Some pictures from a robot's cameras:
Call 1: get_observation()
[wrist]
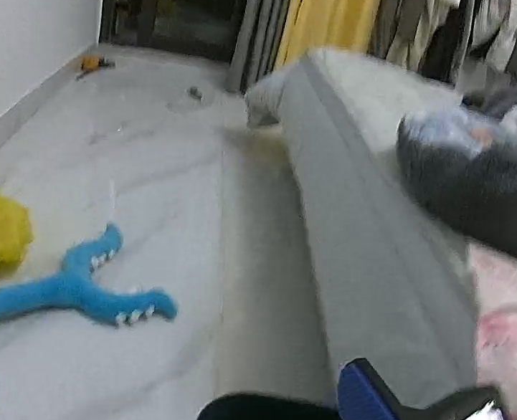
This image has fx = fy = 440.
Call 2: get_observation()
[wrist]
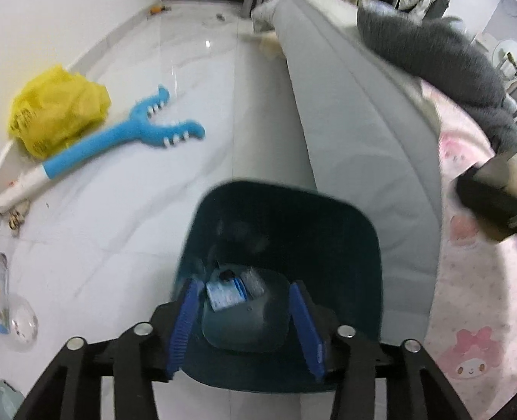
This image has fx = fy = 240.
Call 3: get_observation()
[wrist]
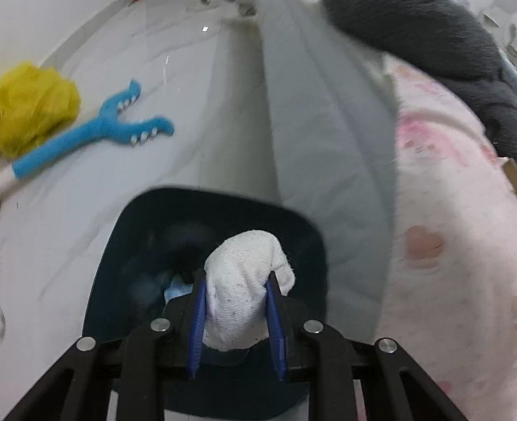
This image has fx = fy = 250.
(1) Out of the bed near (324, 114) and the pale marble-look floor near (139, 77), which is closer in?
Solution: The bed.
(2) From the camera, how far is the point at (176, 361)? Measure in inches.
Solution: 2.4 inches.
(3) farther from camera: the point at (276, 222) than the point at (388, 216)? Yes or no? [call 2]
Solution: Yes.
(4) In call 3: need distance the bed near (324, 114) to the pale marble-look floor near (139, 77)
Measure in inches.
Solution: 30.4 inches.
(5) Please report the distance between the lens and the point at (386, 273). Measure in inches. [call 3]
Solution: 6.5 inches.
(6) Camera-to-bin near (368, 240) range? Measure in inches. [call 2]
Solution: 10.9 inches.
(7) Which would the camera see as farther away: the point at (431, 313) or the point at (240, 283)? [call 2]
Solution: The point at (240, 283).
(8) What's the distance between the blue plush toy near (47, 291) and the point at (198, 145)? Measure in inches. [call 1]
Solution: 34.3 inches.
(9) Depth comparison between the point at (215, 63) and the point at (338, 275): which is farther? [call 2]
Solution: The point at (215, 63).
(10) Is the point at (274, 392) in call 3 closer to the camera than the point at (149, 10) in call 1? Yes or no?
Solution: Yes.
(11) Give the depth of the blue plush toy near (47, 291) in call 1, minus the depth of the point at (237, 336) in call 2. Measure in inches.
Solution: 11.8 inches.
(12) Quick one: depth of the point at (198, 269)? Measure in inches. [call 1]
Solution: 38.0 inches.
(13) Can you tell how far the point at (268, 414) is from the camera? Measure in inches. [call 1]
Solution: 16.4 inches.
